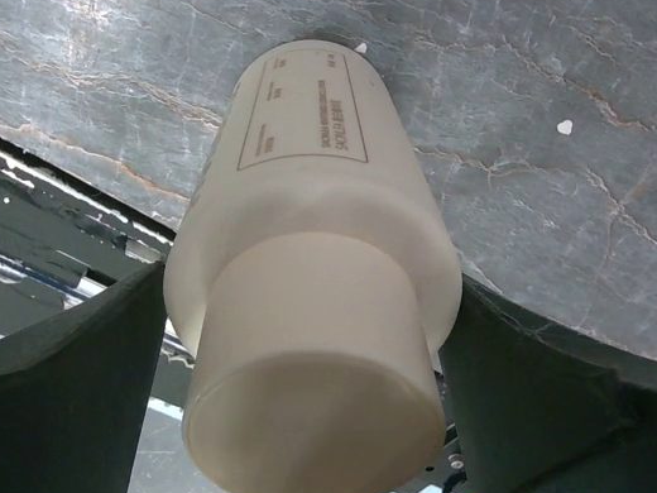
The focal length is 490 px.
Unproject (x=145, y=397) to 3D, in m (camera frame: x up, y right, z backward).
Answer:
(-0.039, -0.047, -0.127)

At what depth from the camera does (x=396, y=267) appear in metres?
0.100

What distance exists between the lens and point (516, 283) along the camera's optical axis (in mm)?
272

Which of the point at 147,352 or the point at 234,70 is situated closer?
the point at 147,352

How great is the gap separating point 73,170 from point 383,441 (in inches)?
7.84

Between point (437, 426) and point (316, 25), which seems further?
point (316, 25)

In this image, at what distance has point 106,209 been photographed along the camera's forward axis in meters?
0.235

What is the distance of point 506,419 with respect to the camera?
0.095 meters

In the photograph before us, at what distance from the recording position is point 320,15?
188 millimetres

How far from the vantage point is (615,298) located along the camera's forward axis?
11.03 inches

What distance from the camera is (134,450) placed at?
12.1 centimetres

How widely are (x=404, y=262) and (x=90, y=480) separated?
0.249 feet

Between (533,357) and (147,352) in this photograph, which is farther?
(147,352)

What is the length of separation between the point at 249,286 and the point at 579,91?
18.6 centimetres

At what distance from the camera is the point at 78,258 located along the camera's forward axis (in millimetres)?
250

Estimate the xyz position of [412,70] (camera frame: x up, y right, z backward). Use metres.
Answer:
(0.073, 0.035, -0.202)

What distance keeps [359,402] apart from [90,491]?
58mm
